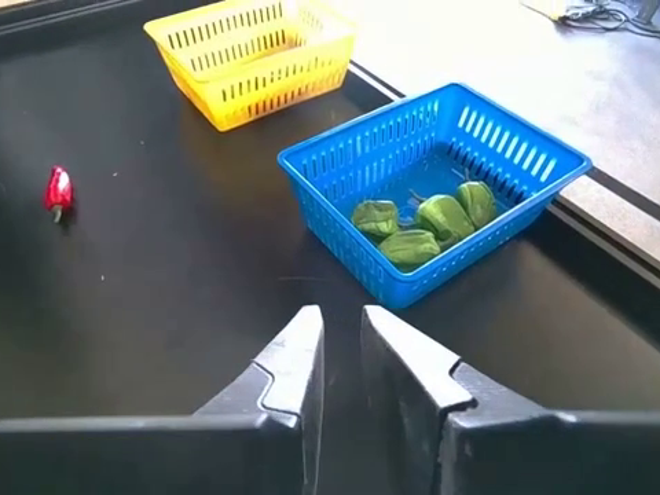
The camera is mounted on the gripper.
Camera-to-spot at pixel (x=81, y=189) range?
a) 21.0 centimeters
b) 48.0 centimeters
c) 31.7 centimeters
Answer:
c
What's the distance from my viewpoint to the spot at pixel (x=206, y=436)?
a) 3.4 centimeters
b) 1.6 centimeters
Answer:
a
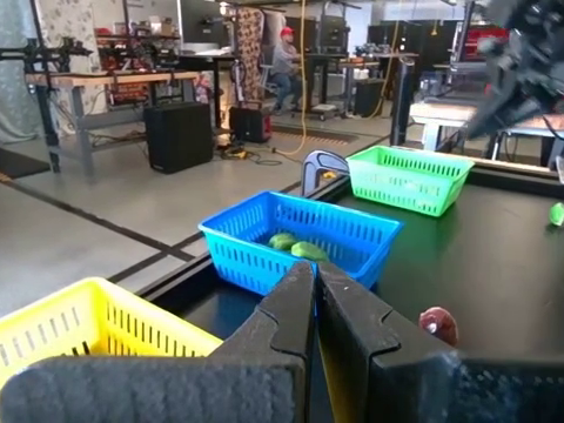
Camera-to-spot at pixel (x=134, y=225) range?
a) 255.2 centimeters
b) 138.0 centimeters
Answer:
a
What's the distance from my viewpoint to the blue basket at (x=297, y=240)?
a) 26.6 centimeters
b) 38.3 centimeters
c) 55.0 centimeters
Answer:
b
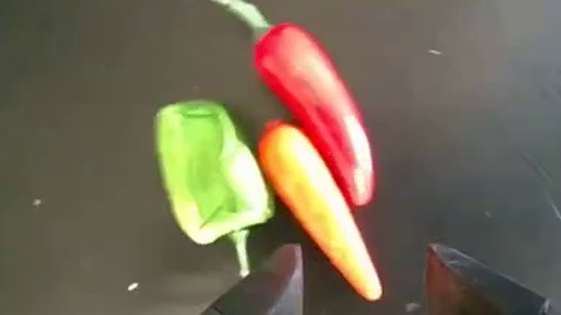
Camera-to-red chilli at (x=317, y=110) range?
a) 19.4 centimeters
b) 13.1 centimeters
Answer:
b
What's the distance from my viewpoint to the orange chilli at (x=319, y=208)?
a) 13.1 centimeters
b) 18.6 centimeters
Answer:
a
